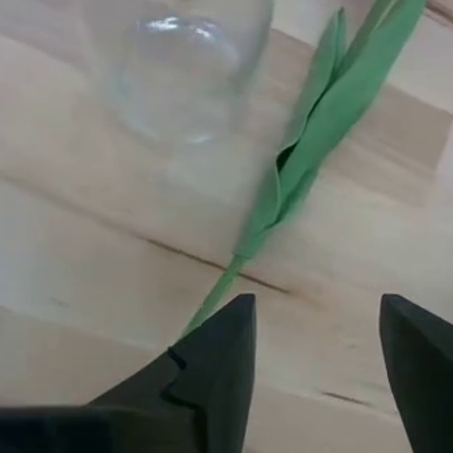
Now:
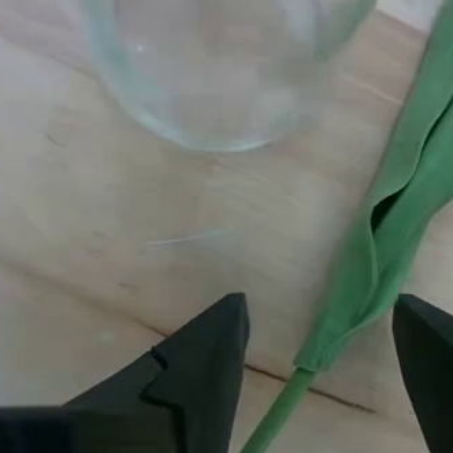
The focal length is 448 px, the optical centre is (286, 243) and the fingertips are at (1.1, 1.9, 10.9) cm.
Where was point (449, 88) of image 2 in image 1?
[328, 82]
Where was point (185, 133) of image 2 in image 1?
[155, 129]
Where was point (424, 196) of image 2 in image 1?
[312, 147]
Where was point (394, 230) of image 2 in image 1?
[293, 169]
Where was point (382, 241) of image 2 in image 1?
[284, 176]
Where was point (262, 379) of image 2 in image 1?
[209, 268]
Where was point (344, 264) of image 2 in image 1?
[262, 192]
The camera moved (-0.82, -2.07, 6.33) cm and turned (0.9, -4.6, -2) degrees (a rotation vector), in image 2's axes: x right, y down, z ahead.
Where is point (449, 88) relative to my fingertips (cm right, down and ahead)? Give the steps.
Match in image 1: (328, 82)
Lens distortion: small
Without the rotation = (328, 82) rotated by (-0.9, 4.6, 2) degrees = (370, 90)
Shift in x = 370 - 449 = -79 px
Pixels from centre = 370 - 286 = 84 px
Depth = (focal length * move right - pixels from centre * move ahead) / shift = (448 * (-0.82) - 84 * 6.33) / (-79) = (-367.36 - 531.72) / (-79) = -899.08 / (-79) = 11.4 cm
Right of the camera = (x - centre x) * depth / focal length = (449 - 286) * 11.4 / 448 = 4.1 cm
Down from the camera = (y - centre y) * depth / focal length = (88 - 243) * 11.4 / 448 = -3.9 cm
From the fingertips = (right, down, depth) - fingertips = (4.1, -3.9, 11.4) - (1.1, 1.9, 10.9) = (3.0, -5.8, 0.5) cm
Is that point where the fingertips would close? no
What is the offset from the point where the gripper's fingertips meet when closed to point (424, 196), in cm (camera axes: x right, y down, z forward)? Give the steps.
Match in image 1: (312, 147)
Lens distortion: small
Without the rotation = (312, 147) rotated by (-0.9, 4.6, 2) degrees = (351, 155)
Shift in x = 351 - 424 = -73 px
Pixels from centre = 351 - 286 = 65 px
Depth = (focal length * move right - pixels from centre * move ahead) / shift = (448 * (-0.82) - 65 * 6.33) / (-73) = (-367.36 - 411.45) / (-73) = -778.81 / (-73) = 10.7 cm
Right of the camera = (x - centre x) * depth / focal length = (424 - 286) * 10.7 / 448 = 3.3 cm
Down from the camera = (y - centre y) * depth / focal length = (196 - 243) * 10.7 / 448 = -1.1 cm
From the fingertips = (right, down, depth) - fingertips = (3.3, -1.1, 10.7) - (1.1, 1.9, 10.9) = (2.2, -3.0, -0.2) cm
Is that point where the fingertips would close? no
